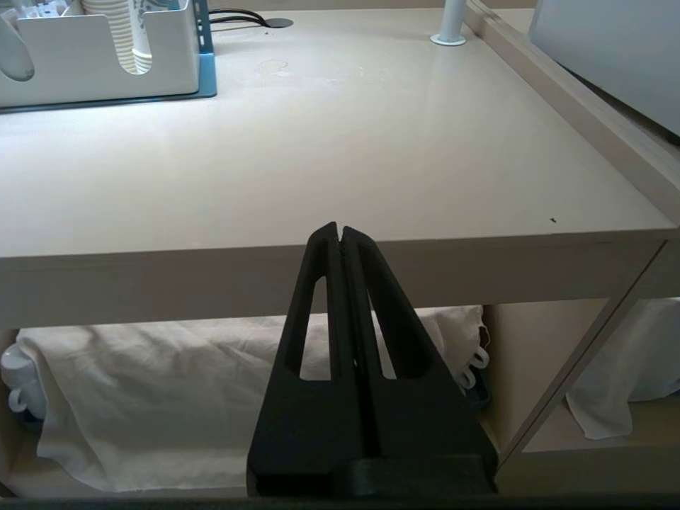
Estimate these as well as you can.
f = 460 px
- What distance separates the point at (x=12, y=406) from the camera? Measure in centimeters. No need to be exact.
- around 63 cm
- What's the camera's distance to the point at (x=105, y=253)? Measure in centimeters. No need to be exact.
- around 37 cm
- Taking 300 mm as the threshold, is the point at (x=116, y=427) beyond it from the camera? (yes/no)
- yes
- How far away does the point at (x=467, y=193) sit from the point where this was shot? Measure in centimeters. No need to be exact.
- around 46 cm
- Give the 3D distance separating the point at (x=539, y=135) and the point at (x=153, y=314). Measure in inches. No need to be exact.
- around 18 in
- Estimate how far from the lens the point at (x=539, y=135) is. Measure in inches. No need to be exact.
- around 21 in
